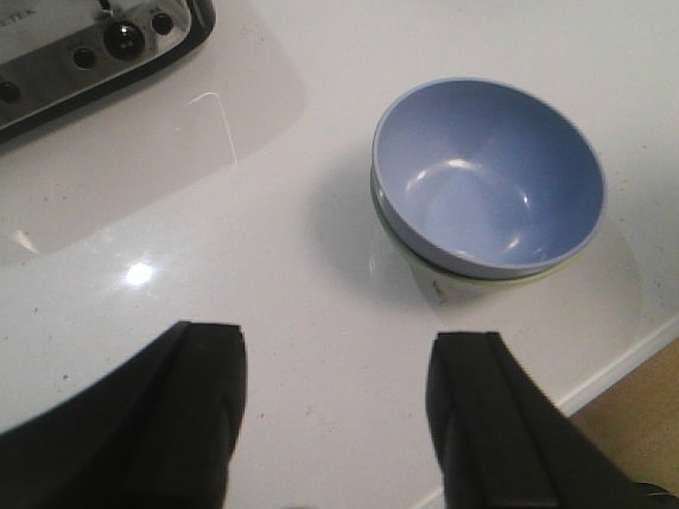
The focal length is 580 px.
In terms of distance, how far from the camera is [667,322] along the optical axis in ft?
1.164

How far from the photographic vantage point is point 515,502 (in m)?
0.074

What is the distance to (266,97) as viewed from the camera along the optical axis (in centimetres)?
44.3

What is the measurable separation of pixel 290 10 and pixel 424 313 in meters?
0.284

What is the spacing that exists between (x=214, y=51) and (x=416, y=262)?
10.42 inches

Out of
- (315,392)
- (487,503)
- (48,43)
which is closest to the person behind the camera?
(487,503)

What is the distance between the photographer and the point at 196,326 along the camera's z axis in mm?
115

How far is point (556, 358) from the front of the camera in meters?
0.349

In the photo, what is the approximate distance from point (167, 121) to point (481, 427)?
0.401 metres

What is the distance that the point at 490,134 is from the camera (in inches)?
14.69

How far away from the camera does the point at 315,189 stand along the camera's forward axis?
1.333ft

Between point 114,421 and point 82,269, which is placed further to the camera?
point 82,269

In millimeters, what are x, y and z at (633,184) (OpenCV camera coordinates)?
(200, -48, 397)

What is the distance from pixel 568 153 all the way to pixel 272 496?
26.0 centimetres

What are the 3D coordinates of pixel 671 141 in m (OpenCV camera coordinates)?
(0.233, -0.079, 0.409)

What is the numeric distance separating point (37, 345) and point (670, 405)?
1.045 m

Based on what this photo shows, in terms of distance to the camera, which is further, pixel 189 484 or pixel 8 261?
pixel 8 261

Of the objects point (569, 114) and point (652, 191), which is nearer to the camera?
point (652, 191)

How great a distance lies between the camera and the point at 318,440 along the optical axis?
1.099 feet

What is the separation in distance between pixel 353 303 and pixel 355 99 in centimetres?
16.4

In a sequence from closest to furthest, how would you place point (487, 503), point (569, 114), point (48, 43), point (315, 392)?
point (487, 503) → point (315, 392) → point (48, 43) → point (569, 114)

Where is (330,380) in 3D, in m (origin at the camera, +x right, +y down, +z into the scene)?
(-0.005, 0.075, 0.349)

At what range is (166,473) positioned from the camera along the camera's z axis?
80 millimetres
